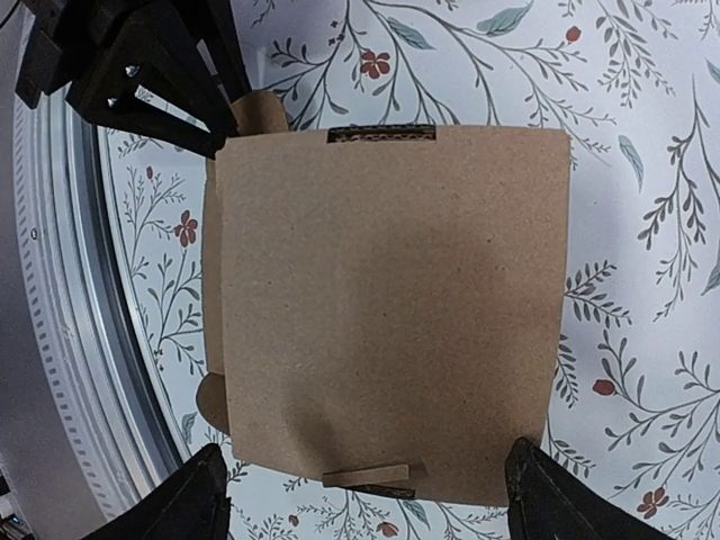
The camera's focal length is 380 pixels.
Is pixel [631, 362] more in the foreground than pixel [432, 374]? (Y/N) Answer: N.
Distance of pixel [386, 388] from the lens? Answer: Approx. 4.0 inches.
depth from camera for pixel [122, 135] Answer: Approx. 8.4 inches.
Find the depth of pixel [659, 423]. Answer: Approx. 5.1 inches.
What's the depth of pixel [270, 159] in this frame? Answer: Approx. 4.2 inches.
For this image, determine the depth of pixel [611, 21]. Answer: Approx. 5.0 inches.
Can you estimate how far pixel [270, 159] is from pixel [611, 21]? Answer: Approx. 6.5 inches.
Estimate how far pixel [122, 135] lies from pixel [659, 423] in the physical scene. Answer: Approx. 13.8 inches.
